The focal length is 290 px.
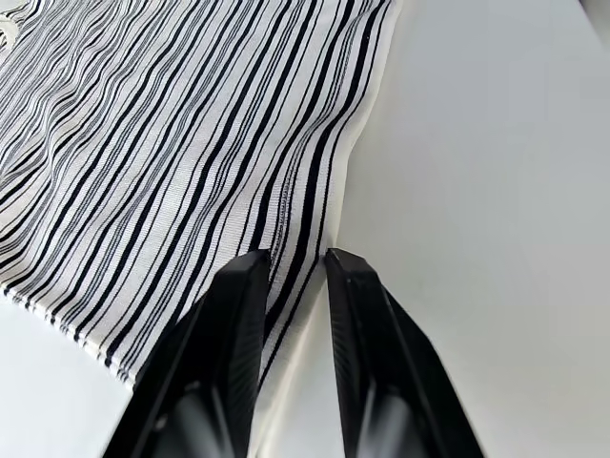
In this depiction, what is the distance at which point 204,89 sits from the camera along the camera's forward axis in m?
0.15

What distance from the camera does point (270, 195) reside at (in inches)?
4.69

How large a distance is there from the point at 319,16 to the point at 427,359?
0.17 meters

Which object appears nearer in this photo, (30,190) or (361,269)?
(361,269)

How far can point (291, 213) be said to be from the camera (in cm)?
11.3

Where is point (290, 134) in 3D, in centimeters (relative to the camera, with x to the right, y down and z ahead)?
(-0.8, -5.1, 13.2)

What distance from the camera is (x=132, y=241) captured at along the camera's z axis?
0.13 m

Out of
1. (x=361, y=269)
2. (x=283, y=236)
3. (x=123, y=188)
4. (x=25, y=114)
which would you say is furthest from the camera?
(x=25, y=114)

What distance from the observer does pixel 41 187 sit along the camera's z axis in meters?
0.16

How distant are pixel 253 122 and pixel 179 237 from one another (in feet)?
0.21

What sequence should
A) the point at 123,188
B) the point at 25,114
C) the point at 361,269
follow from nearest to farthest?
the point at 361,269 < the point at 123,188 < the point at 25,114

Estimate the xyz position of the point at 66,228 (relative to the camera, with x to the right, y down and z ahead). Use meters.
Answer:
(-0.120, -0.008, 0.144)

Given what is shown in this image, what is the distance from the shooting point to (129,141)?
0.520 ft

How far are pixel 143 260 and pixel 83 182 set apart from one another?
0.06m

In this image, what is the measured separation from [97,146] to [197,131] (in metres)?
0.06

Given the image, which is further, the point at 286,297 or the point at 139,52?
the point at 139,52

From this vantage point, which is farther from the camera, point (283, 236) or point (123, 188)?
point (123, 188)

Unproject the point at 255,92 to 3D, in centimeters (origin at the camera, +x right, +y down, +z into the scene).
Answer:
(-2.6, -7.7, 14.5)

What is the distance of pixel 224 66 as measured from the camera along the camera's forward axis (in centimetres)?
15.3

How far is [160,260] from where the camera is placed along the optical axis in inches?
5.02

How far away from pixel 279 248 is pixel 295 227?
1.1 centimetres

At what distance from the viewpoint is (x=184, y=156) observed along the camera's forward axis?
0.479 ft
